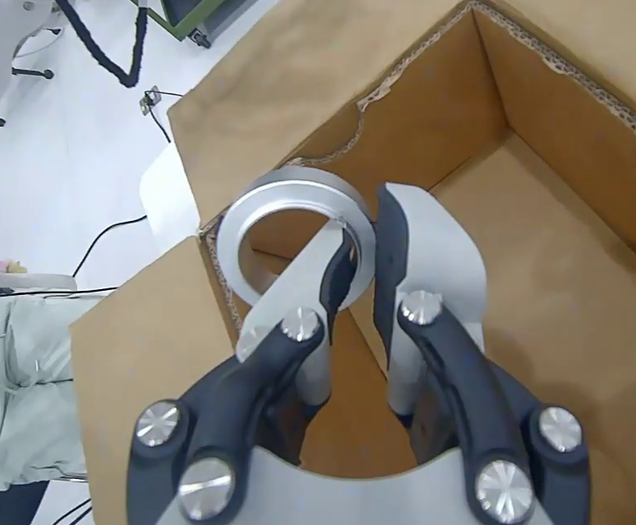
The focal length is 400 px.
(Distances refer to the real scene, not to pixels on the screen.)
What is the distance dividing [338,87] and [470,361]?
20.3cm

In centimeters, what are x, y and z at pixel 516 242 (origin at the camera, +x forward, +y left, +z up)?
(29.9, -15.9, 1.5)

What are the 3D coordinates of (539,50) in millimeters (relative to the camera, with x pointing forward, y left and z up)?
(167, -107, 104)

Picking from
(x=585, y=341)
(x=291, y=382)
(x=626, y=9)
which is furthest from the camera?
(x=585, y=341)

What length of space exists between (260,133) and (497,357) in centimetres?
24.4

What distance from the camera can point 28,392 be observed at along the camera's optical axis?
791 mm

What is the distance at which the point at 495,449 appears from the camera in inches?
2.46

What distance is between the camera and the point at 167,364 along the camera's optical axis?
0.258 meters

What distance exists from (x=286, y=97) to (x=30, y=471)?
0.850m

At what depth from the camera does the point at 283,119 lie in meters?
0.253

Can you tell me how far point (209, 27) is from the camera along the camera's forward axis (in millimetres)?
1624

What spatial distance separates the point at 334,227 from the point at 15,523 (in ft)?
3.608

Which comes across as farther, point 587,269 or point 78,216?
point 78,216

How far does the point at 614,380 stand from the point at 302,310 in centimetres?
27.0

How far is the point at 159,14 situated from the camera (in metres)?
1.473

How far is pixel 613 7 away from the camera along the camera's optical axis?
0.450ft

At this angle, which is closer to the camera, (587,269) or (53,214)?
(587,269)

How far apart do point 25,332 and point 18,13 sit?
0.702 m

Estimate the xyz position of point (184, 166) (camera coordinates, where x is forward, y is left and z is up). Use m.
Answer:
(0.302, 0.102, 0.073)

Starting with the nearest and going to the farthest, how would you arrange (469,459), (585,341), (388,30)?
1. (469,459)
2. (388,30)
3. (585,341)

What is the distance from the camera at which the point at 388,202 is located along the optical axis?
0.376 ft

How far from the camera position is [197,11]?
4.751 feet
